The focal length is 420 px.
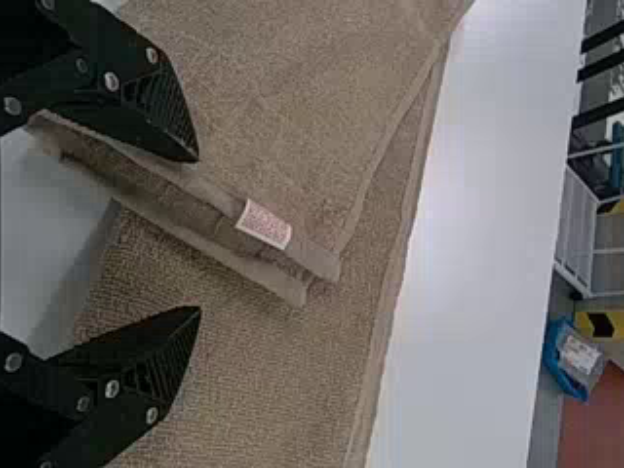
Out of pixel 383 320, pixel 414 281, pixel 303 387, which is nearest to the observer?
pixel 303 387

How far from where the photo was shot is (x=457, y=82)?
36.4cm

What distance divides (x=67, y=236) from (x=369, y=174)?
0.546 feet

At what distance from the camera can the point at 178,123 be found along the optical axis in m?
0.179

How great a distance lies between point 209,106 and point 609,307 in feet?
7.002

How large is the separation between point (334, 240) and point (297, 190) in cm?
3.6

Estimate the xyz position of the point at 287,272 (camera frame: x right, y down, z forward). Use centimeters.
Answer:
(-1.2, 2.0, 22.9)

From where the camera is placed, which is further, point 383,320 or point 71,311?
point 383,320

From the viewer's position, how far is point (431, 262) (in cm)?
30.9

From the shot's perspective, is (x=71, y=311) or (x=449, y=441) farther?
(x=449, y=441)

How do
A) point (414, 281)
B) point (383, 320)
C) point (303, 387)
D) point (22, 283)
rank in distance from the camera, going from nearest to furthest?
point (22, 283)
point (303, 387)
point (383, 320)
point (414, 281)

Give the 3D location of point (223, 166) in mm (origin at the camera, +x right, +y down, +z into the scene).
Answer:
(-45, -35, 223)

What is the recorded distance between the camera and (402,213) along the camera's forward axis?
11.17 inches

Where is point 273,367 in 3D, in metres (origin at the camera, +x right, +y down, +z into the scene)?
(-0.019, 0.069, 0.222)

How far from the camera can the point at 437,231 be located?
1.038 feet

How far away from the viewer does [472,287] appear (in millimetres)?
328

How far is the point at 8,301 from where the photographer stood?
17.8 centimetres

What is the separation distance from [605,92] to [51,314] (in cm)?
312.3

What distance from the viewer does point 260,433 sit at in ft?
0.699

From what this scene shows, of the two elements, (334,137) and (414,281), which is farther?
(414,281)

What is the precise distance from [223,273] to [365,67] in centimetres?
17.0

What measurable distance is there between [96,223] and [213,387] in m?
0.092

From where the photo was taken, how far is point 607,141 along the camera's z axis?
2271mm
